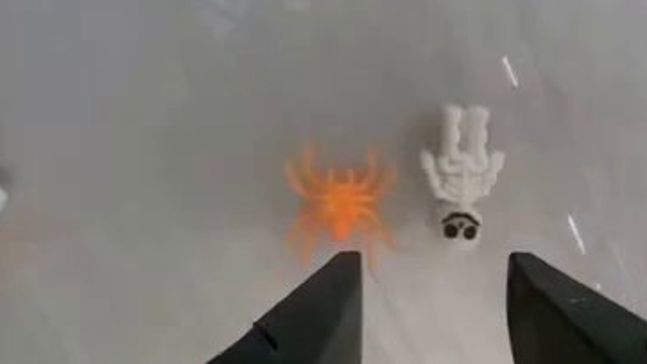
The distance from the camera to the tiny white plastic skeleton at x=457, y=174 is 13.4 cm.
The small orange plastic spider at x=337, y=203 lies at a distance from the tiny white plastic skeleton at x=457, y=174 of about 3.1 cm.
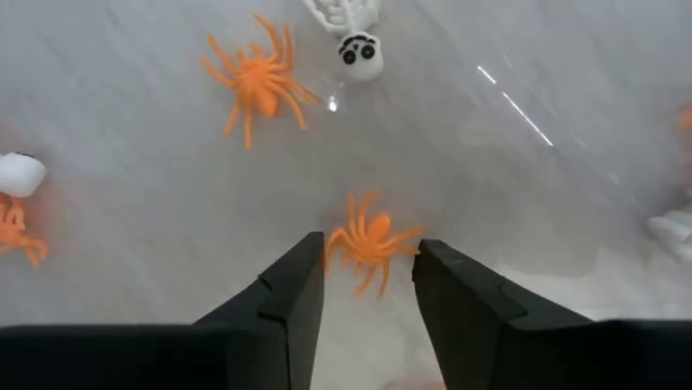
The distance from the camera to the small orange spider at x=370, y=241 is 10.7 cm.
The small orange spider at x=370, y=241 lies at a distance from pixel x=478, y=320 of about 4.4 cm.
